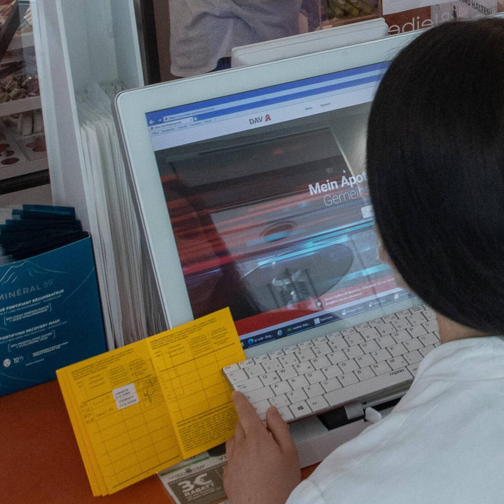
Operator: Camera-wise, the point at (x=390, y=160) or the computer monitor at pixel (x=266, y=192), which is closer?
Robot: the point at (x=390, y=160)
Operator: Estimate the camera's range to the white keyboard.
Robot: 1.205 m
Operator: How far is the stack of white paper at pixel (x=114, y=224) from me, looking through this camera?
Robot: 1.278 m
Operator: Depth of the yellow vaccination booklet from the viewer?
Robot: 1.163 m
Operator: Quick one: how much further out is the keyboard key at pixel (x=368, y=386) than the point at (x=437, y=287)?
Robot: 0.241 m
